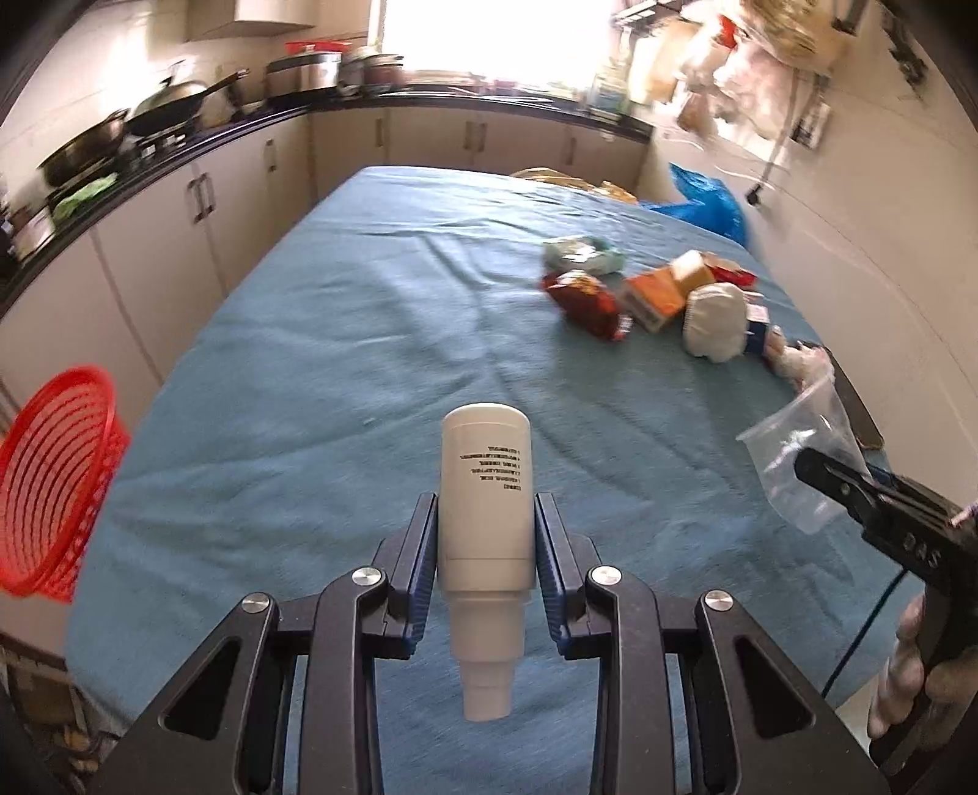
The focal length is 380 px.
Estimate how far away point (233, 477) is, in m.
0.16
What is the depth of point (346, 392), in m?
0.20
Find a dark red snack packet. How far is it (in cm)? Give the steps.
Position in the image: (579, 293)
Endpoints: (559, 274), (623, 338)
Size in the image = sqrt((623 - 559)^2 + (338 - 274)^2) = 91 px
Real size ≈ 6.6 cm
Depth = focal length * real size / size in the image = 380 * 6.6 / 91 = 27.6 cm
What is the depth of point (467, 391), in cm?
21.8
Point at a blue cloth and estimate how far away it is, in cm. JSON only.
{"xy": [286, 445], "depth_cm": 17.6}
